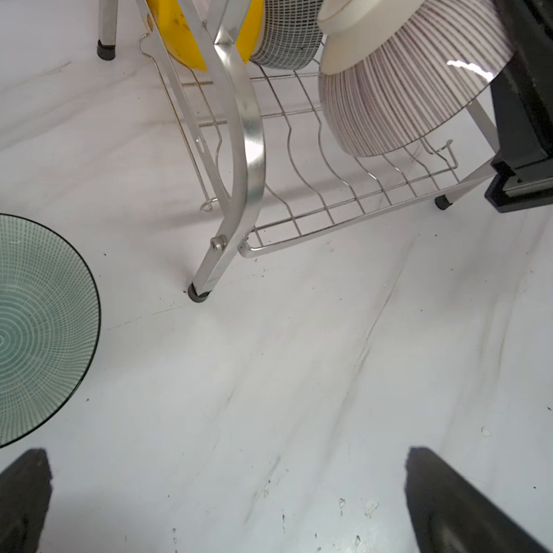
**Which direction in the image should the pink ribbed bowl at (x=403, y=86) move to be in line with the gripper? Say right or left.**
Left

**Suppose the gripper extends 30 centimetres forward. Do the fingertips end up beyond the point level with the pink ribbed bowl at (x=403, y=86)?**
Yep

